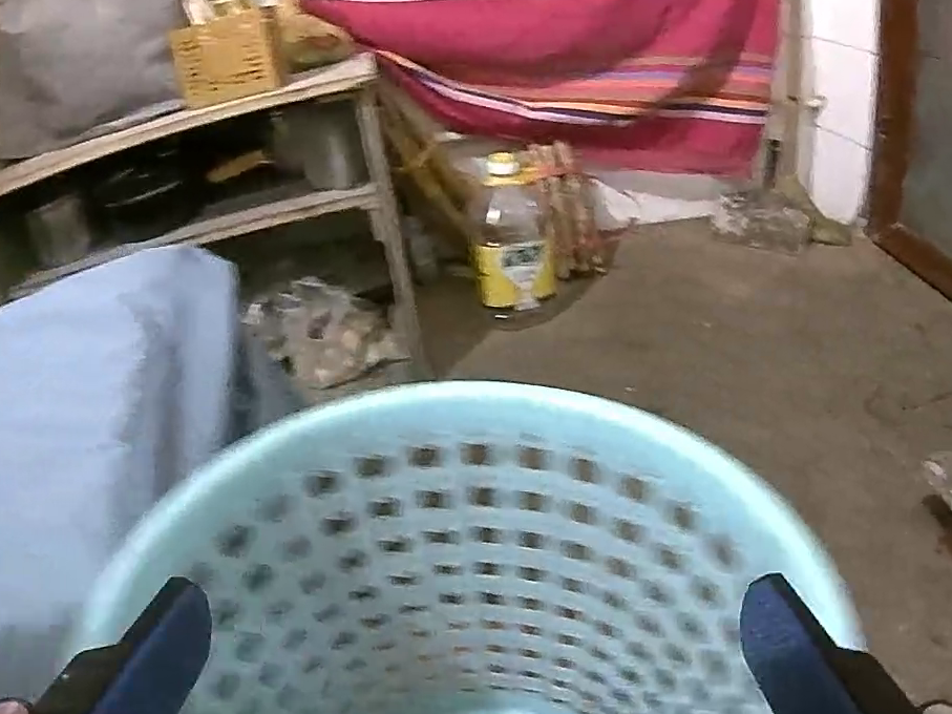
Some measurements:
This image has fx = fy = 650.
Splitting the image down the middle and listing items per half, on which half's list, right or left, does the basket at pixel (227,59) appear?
Left.
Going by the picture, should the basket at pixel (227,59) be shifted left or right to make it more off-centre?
Left.
